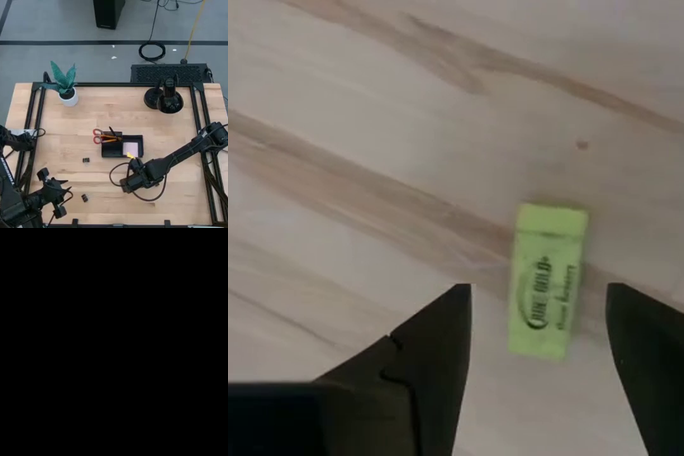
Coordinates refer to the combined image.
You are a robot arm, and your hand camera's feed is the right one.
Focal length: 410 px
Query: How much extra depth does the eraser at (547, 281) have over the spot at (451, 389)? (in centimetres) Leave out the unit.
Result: 4.1
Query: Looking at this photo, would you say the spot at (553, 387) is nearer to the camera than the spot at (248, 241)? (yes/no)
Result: yes
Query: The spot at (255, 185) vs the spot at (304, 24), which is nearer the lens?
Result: spot at (304, 24)
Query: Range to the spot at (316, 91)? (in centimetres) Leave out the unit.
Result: 13.3
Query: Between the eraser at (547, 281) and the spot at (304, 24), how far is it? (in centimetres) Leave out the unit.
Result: 10.6
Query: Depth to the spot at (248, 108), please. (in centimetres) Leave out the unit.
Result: 14.3
